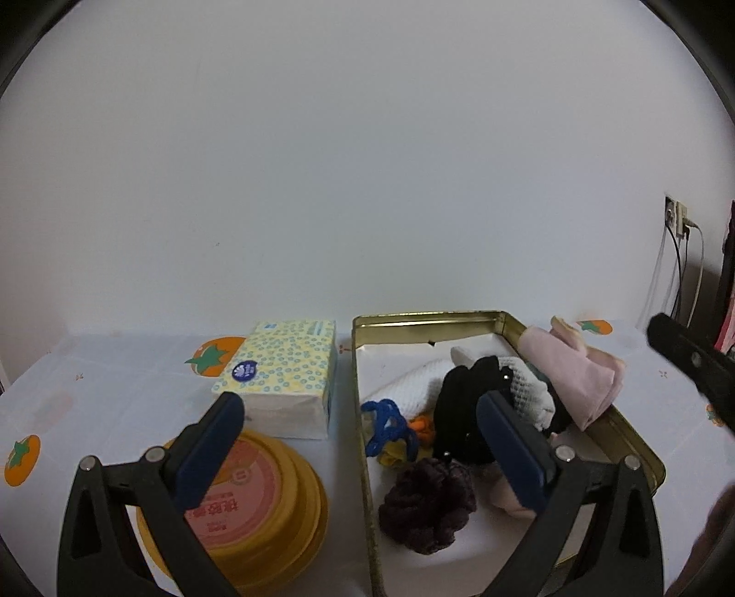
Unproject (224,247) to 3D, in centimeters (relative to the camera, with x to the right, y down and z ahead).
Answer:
(-17.2, -8.1, 33.5)

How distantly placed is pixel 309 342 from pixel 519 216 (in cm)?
31.7

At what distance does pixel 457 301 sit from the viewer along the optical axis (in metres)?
0.382

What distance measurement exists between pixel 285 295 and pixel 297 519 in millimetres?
295

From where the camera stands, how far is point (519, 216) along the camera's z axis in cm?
32.8

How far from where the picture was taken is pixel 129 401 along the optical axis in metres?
0.236

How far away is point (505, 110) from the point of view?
260 mm

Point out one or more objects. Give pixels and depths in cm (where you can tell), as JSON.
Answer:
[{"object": "blue cord", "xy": [389, 424]}, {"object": "yellow patterned tissue pack", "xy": [279, 368], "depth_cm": 21.5}, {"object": "white knit cloth", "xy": [413, 383], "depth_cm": 21.8}, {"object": "black cloth", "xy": [464, 403]}, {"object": "gold metal tin", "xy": [506, 318], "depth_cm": 33.2}, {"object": "pink folded cloth", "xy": [573, 371], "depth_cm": 17.3}]

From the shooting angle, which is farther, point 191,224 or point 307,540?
point 191,224

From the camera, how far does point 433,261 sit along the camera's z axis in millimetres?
355

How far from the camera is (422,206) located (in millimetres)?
323

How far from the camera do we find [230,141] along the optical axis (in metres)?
0.275

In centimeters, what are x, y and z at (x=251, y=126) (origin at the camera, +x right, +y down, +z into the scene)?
(-12.5, -21.9, 26.9)

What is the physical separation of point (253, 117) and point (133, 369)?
360 millimetres

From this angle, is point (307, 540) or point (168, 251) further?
point (168, 251)

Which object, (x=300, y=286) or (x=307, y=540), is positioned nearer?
(x=307, y=540)

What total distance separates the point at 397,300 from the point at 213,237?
258 mm

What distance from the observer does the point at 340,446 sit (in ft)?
0.678
